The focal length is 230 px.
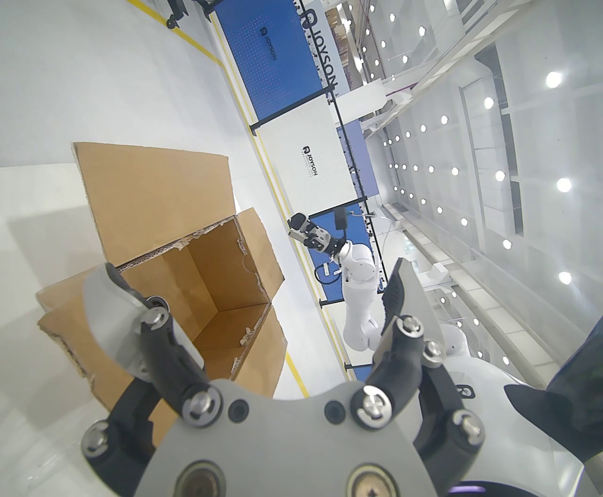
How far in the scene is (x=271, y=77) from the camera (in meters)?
2.70

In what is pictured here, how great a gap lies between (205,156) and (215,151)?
6.225ft

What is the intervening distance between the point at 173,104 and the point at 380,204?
7.41m

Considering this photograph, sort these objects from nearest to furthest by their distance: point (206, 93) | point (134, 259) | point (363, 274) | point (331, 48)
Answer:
point (134, 259) → point (363, 274) → point (206, 93) → point (331, 48)

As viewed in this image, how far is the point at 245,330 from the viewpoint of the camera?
18.19 inches

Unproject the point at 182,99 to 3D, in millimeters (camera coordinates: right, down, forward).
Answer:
(-837, -1223, 1734)

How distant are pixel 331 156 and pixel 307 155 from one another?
0.31 m

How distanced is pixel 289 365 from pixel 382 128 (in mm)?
7893

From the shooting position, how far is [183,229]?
321 mm

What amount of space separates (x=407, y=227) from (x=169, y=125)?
24.780 ft

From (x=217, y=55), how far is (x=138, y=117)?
2.10 metres

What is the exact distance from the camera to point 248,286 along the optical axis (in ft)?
1.77

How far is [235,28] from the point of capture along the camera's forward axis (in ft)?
8.46

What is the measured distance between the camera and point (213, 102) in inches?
86.93

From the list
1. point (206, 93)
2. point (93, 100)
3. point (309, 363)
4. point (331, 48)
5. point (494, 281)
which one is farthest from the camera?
point (494, 281)

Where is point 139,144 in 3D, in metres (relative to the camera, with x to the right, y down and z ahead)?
(-0.843, -0.613, 1.239)

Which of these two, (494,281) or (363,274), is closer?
(363,274)

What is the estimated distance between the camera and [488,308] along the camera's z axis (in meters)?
5.17

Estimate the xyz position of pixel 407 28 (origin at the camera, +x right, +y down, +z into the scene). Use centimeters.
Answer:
(285.3, -535.3, 493.2)

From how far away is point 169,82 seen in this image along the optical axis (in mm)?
1623

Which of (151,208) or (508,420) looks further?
(508,420)

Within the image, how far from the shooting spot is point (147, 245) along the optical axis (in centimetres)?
25.9

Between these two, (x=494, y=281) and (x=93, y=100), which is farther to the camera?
(x=494, y=281)
